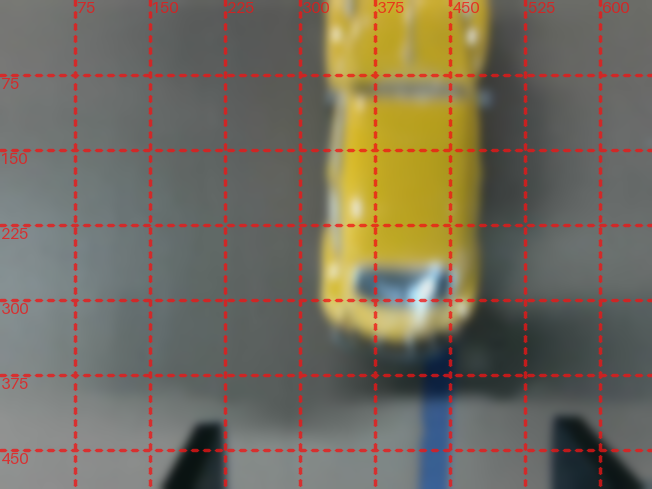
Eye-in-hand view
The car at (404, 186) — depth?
0.145 m.
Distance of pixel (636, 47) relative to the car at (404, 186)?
0.100 m.
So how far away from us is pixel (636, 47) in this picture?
0.173 m.
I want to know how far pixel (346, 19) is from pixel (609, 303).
0.128 m.
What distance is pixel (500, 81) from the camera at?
0.178 m.
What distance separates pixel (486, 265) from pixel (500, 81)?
0.063 m.
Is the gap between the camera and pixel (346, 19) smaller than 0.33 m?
Yes.
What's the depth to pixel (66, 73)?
0.185 m.
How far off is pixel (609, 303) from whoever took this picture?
0.180 m.
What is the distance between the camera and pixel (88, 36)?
0.184 m.
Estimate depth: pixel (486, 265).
0.182 m.
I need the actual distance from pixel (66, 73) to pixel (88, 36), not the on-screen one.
0.015 m.
